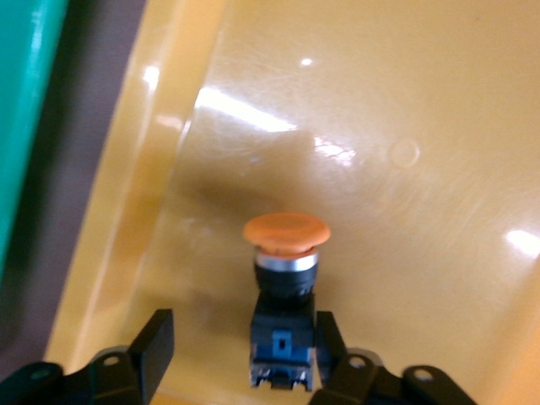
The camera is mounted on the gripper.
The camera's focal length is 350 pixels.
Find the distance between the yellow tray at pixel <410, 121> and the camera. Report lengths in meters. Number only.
0.172

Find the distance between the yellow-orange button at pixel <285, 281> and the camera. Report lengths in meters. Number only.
0.151

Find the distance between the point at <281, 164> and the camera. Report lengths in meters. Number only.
0.174

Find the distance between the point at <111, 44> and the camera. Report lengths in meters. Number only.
0.164

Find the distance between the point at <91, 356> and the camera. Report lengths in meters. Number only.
0.178

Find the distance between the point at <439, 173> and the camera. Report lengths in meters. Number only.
0.177

